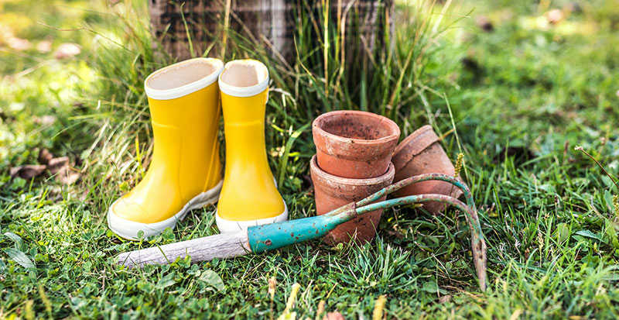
Question: Please tell me the depth of the wooden tool handle at pixel x=190, y=249 as seen from the camera. (in centimeters) No need to be exact.
Answer: 56 centimeters

Question: Please tell me the depth of the boot sole at pixel x=160, y=226 as seen from the camera. (in centimeters) No need to be exact.
Answer: 61 centimeters

Question: Please tell me the depth of pixel x=393, y=239 as seen from the camera. (in centimeters) No need to be exact.
Answer: 60 centimeters

